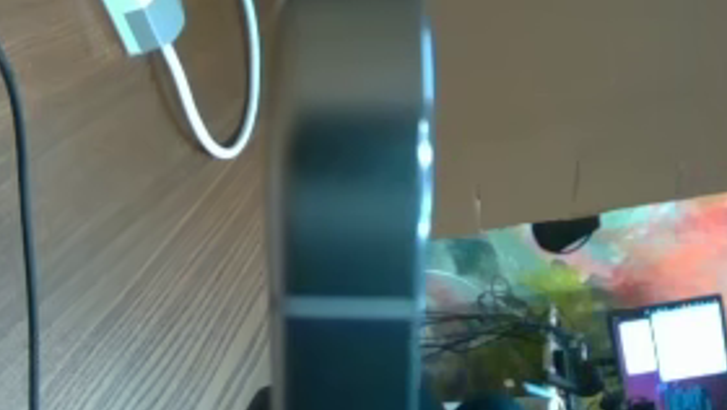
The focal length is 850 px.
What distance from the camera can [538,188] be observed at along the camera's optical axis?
0.977m

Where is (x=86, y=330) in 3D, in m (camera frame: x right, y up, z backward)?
(-0.149, -0.067, -0.456)

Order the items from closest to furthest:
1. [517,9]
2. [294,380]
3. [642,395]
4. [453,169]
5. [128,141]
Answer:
[294,380] → [128,141] → [517,9] → [453,169] → [642,395]

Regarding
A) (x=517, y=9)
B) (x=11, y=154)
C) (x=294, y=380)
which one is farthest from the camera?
(x=517, y=9)

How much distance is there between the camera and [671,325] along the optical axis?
2.421 m

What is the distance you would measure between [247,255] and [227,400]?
11.3 centimetres

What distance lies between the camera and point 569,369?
7.509 feet

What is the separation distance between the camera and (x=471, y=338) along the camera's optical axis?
2494 mm

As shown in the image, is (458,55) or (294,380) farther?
(458,55)

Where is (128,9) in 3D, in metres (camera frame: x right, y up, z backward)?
(-0.144, 0.120, -0.503)

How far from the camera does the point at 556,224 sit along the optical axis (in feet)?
4.781

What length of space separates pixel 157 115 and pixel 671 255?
2.143 m

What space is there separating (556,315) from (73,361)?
87.62 inches

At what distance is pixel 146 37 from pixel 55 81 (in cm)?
8.1

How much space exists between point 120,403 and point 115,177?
0.421 ft

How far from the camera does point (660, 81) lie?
0.893 m

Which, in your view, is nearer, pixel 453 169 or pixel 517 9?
pixel 517 9

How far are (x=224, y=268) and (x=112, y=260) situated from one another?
0.447ft

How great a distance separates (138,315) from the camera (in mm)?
503

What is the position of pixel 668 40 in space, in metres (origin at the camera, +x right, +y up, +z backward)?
(0.317, 0.172, -0.870)

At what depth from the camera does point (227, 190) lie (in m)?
0.633

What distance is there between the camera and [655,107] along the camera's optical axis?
2.981ft

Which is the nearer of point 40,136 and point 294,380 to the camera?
point 294,380
